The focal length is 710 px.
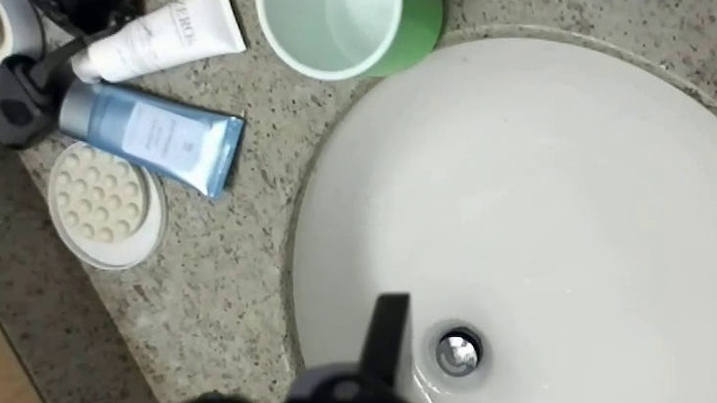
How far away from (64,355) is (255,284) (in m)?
0.134

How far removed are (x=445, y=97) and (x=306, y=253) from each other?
0.143 m

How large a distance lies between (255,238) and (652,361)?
0.270 metres

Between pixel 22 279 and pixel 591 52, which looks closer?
pixel 591 52

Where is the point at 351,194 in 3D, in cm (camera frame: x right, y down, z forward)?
(-0.3, -0.4, 47.1)

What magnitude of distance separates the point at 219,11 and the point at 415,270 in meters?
0.203

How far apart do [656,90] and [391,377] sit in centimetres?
31.7

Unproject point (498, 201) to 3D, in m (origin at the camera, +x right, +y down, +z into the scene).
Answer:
(0.086, 0.000, 0.433)

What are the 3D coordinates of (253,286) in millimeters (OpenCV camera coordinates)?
(-70, 59, 503)

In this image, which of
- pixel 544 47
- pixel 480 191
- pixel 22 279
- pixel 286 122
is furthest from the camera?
pixel 22 279

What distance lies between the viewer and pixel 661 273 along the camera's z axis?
1.307ft

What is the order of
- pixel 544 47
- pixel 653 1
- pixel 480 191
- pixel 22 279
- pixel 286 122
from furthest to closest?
pixel 22 279
pixel 286 122
pixel 480 191
pixel 544 47
pixel 653 1

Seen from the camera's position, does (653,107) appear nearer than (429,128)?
Yes

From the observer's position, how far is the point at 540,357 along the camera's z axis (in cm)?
44.0

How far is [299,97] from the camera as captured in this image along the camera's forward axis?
18.36 inches

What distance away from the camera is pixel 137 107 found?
0.493 m

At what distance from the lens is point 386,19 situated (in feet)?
1.391

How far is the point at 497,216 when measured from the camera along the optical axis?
0.436 metres

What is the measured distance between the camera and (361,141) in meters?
0.462

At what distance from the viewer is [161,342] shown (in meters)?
0.541

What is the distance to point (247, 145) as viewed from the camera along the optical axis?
1.596 ft

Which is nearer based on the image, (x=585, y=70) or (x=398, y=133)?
(x=585, y=70)

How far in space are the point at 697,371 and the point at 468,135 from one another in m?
0.199
